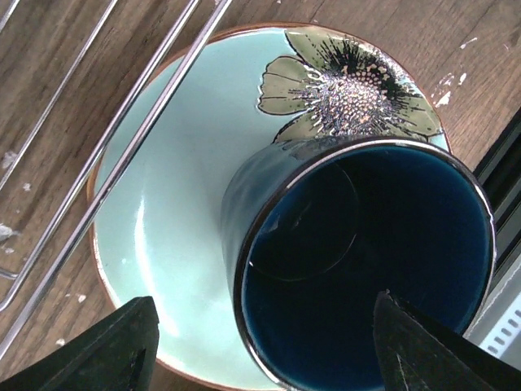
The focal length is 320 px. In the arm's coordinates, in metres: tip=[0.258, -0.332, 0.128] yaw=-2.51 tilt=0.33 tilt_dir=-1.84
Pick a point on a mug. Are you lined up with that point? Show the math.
Mug: pixel (334, 221)
Spot straight below the gripper: (226, 228)
Gap right in the image ≈ 0.061 m
Gap up in the image ≈ 0.000 m
Image right, in the arm's axes = (cos(yaw), sin(yaw)) = (cos(-2.51), sin(-2.51)) = (-0.807, -0.590)
Image up, in the arm's axes = (-sin(yaw), cos(yaw)) = (0.590, -0.807)
Move = gap right * image right + gap up * image up = 0.061 * (-0.807, -0.590) + 0.000 * (0.590, -0.807) = (-0.049, -0.036) m
New position = tip + move = (0.258, -0.332) + (-0.049, -0.036) = (0.209, -0.368) m
Distance to move = sqrt((-0.049)^2 + (-0.036)^2) = 0.061 m
Lined up (within 0.02 m)? 0.061 >= 0.02, so no
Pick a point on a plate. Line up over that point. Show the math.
Plate: pixel (266, 83)
Spot straight below the gripper: (226, 228)
Gap right in the image ≈ 0.022 m
Gap up in the image ≈ 0.073 m
Image right, in the arm's axes = (cos(yaw), sin(yaw)) = (cos(-2.51), sin(-2.51)) = (-0.807, -0.590)
Image up, in the arm's axes = (-sin(yaw), cos(yaw)) = (0.590, -0.807)
Move = gap right * image right + gap up * image up = 0.022 * (-0.807, -0.590) + 0.073 * (0.590, -0.807) = (0.025, -0.072) m
New position = tip + move = (0.258, -0.332) + (0.025, -0.072) = (0.283, -0.404) m
Distance to move = sqrt(0.025^2 + (-0.072)^2) = 0.076 m
Lined up already (within 0.02 m)? 0.076 >= 0.02, so no
